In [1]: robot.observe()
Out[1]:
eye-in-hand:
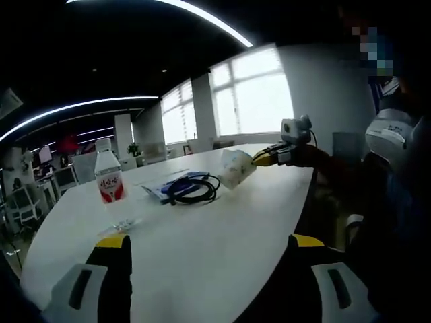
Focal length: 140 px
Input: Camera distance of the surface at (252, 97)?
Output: 2.422 m
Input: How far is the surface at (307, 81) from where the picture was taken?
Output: 1.585 m
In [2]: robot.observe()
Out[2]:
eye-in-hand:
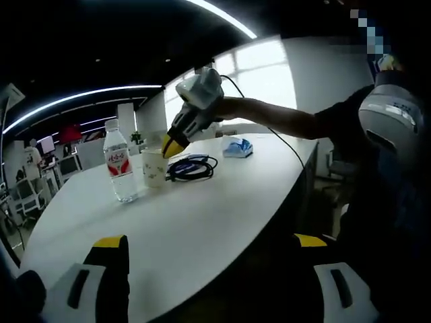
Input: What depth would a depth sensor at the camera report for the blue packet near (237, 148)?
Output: 0.551 m
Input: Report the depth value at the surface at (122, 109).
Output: 4.727 m
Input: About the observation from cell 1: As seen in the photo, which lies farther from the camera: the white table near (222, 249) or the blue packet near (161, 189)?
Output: the blue packet
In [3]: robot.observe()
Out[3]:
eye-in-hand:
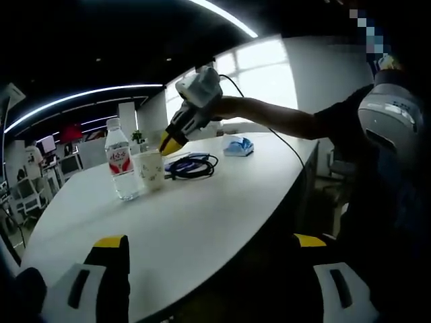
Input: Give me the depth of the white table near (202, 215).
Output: 0.204 m
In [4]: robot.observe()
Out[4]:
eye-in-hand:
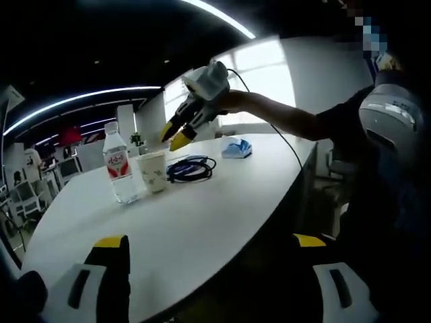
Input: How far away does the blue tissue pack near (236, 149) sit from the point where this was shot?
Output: 0.555 m
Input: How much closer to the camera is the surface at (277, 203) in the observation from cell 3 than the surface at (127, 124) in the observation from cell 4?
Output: 4.770 m
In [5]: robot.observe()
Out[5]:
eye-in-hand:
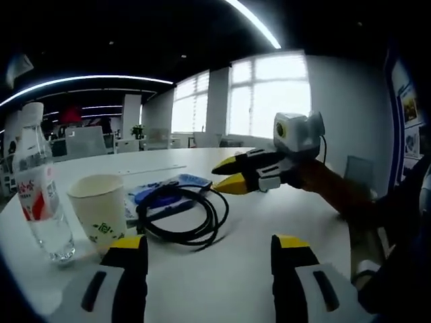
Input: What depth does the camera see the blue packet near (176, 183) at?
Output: 0.287 m
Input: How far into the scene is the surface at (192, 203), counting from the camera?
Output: 0.264 m
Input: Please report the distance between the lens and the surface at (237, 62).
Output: 2.527 m
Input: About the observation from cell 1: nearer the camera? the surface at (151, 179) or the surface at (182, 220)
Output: the surface at (182, 220)
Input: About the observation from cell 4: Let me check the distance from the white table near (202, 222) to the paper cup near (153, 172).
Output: 0.170 m
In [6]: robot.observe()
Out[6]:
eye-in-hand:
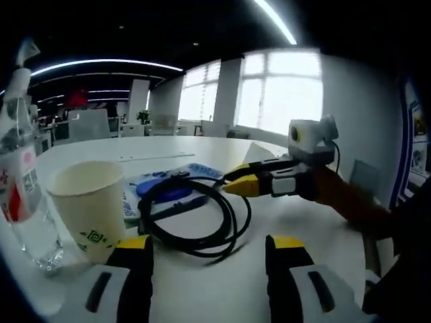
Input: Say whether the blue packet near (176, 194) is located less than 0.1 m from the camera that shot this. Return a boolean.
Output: false
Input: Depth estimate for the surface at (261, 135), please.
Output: 2.449 m
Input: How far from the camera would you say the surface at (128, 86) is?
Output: 4.545 m
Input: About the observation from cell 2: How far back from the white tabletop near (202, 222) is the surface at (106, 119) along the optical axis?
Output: 4.519 m
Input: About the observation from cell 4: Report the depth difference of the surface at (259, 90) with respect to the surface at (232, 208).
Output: 2.050 m
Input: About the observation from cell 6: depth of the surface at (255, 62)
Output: 2.259 m
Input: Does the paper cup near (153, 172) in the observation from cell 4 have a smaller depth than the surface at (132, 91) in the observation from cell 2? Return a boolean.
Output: true
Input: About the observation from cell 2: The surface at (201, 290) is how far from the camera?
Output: 0.091 m
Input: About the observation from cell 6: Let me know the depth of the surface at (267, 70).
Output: 2.118 m
